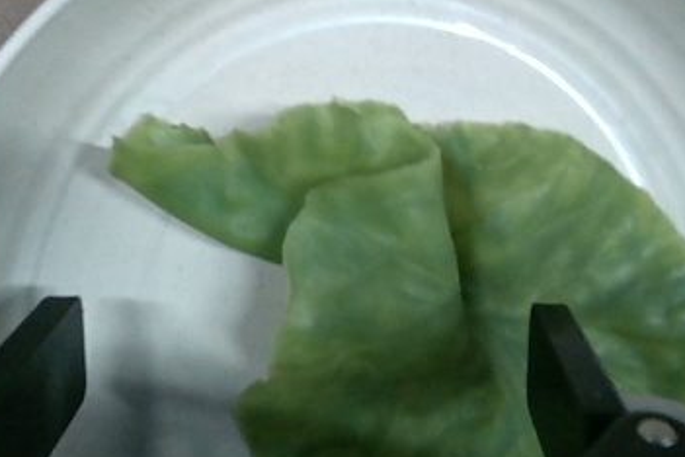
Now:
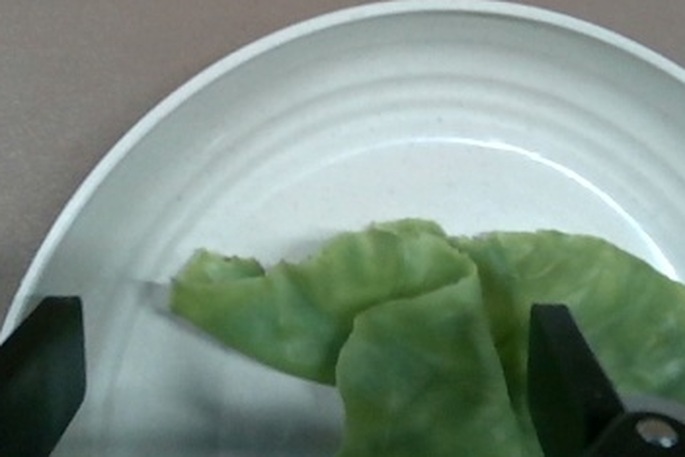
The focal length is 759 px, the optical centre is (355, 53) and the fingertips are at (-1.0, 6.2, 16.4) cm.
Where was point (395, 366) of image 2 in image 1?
[346, 245]
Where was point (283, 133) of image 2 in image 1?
out of view
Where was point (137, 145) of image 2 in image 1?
out of view
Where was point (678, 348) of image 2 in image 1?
[632, 252]
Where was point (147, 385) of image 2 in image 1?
[80, 248]
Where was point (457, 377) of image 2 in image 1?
[410, 261]
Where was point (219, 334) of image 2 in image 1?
[161, 202]
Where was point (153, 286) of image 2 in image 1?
[92, 148]
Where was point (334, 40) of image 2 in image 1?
out of view
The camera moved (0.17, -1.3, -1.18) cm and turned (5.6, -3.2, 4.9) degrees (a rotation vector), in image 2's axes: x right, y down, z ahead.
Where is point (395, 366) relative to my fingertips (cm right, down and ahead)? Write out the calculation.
In image 1: (346, 245)
Lens distortion: small
Corrected for the turn = (346, 245) rotated by (-5.6, 3.2, -4.9) degrees = (409, 325)
Parallax in y = 325 − 366 = -41 px
Pixels from centre = 325 − 53 = 272 px
Depth = (focal length × move down − pixels from centre × move ahead) ÷ parallax = (759 × (-1.3) − 272 × (-1.18)) ÷ (-41) = (-986.7 − (-320.96)) ÷ (-41) = -665.74 ÷ (-41) = 16.2 cm
Right of the camera = (x − centre x) × depth ÷ focal length = (395 − 355) × 16.2 ÷ 759 = 0.9 cm
Down from the camera = (y − centre y) × depth ÷ focal length = (366 − 53) × 16.2 ÷ 759 = 6.7 cm
Offset = (right, down, depth) − fingertips = (0.9, 6.7, 16.2) − (-1.0, 6.2, 16.4) = (1.9, 0.5, -0.2) cm
Would the fingertips close on that exact spot? yes
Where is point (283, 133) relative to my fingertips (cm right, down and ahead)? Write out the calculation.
In image 1: out of view, so can't triangulate
Estimated depth ≈ 18.2 cm
Right of the camera = (x − centre x) × depth ÷ focal length = (283 − 355) × 18.2 ÷ 759 = -1.7 cm
Down from the camera = (y − centre y) × depth ÷ focal length = (133 − 53) × 18.2 ÷ 759 = 1.9 cm
Offset = (right, down, depth) − fingertips = (-1.7, 1.9, 18.2) − (-1.0, 6.2, 16.4) = (-0.7, -4.3, 1.8) cm
Would the fingertips close on that exact spot? no
